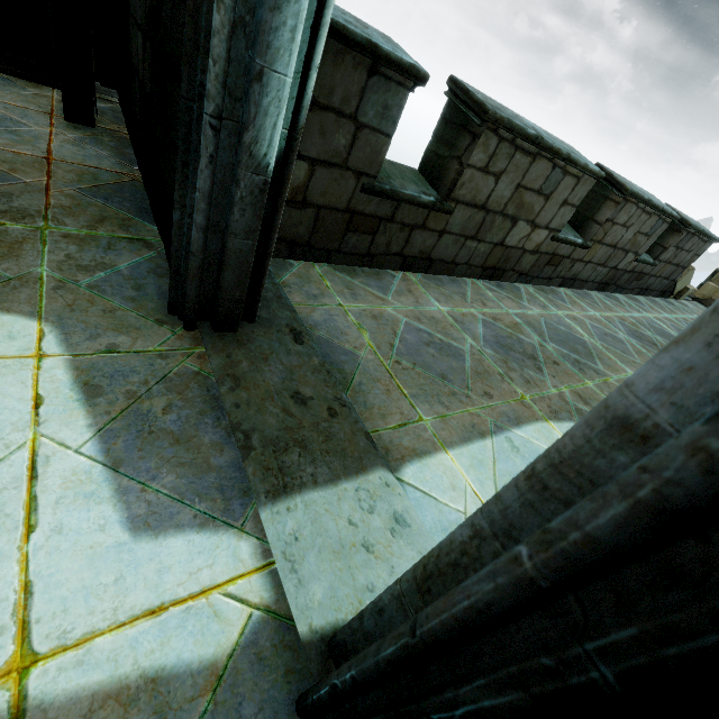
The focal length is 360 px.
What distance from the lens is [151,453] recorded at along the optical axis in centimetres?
149

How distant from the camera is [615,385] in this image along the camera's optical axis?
12.6ft

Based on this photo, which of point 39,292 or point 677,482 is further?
point 39,292

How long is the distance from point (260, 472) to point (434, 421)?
1183mm

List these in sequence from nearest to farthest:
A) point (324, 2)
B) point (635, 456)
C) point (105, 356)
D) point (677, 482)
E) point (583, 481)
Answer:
point (677, 482) → point (635, 456) → point (583, 481) → point (324, 2) → point (105, 356)

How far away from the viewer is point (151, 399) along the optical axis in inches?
65.8

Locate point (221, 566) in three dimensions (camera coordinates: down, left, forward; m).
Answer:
(0.74, 0.49, 1.28)

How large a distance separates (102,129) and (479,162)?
3960 millimetres

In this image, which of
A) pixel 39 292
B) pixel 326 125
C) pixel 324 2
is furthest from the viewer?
pixel 326 125

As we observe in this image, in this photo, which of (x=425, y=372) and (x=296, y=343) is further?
(x=425, y=372)

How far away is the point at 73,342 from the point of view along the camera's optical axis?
175cm

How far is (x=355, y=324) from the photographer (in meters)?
2.82

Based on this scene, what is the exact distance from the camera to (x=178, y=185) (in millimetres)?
1693

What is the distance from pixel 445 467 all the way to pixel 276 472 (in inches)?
38.4

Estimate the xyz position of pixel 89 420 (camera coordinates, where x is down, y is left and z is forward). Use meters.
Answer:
(0.25, 1.12, 1.49)

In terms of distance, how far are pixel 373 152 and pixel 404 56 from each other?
2.06 ft

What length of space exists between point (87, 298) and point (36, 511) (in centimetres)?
123

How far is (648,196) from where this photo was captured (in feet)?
18.8

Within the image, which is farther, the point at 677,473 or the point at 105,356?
the point at 105,356

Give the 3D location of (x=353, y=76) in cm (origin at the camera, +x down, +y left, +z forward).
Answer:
(-192, 4, 245)

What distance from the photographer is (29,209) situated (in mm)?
2381

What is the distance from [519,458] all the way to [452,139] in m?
3.01

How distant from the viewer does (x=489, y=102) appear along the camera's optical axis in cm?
328
